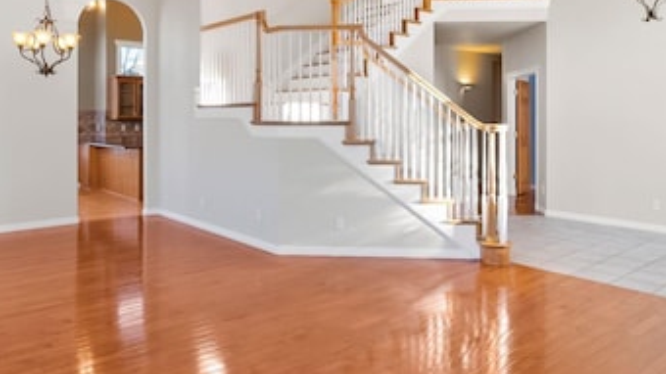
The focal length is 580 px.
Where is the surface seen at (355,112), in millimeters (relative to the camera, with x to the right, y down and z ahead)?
(226, -765, 5861)

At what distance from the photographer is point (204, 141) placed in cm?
714

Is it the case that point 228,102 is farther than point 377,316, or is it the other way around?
point 228,102

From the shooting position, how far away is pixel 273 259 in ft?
19.0

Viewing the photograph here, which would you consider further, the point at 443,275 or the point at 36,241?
the point at 36,241

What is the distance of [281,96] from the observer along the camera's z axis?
654 centimetres

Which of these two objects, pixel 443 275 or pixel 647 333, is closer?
pixel 647 333

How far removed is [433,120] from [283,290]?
2.20 m

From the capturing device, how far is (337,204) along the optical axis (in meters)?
5.88

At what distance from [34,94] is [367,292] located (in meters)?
5.05

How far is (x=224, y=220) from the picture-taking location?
6.90 meters

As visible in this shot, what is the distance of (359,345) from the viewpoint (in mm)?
3690

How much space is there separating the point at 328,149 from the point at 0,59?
4.20 m

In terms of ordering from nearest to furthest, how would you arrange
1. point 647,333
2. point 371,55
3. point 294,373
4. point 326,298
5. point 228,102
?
1. point 294,373
2. point 647,333
3. point 326,298
4. point 371,55
5. point 228,102

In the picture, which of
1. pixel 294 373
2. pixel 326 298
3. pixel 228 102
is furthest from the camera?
pixel 228 102

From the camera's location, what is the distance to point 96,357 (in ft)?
11.5

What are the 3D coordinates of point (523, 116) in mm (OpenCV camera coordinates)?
(3109, -1168, 9465)

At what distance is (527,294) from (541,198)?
3.96m

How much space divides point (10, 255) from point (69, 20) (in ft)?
10.1

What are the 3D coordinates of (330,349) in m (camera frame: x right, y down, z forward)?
(-0.02, 0.96, 3.63)

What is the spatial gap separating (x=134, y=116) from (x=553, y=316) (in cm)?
948

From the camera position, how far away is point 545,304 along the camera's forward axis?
4.47m

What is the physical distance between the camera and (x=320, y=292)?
186 inches
